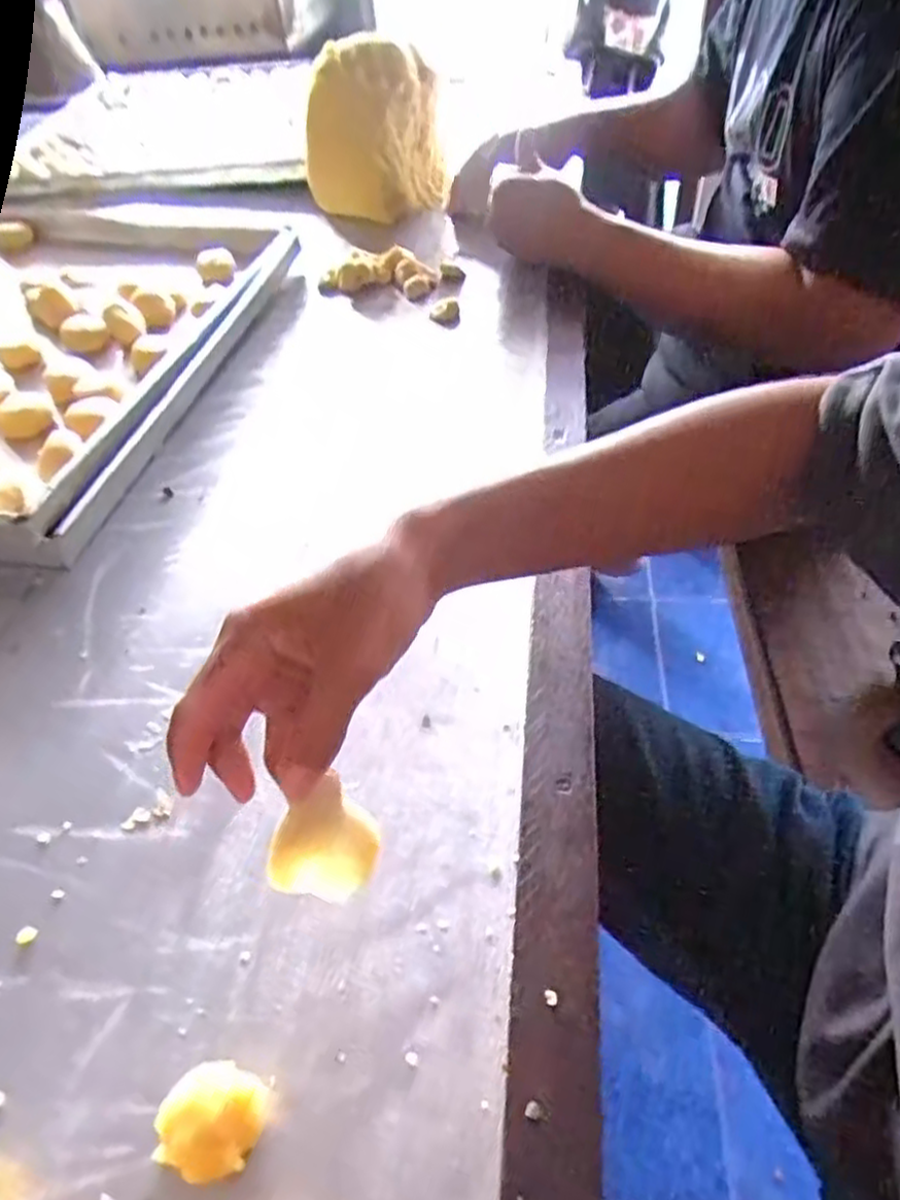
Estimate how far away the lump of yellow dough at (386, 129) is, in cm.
83.7
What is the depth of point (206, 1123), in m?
0.257
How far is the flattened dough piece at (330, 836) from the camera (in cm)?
29.9
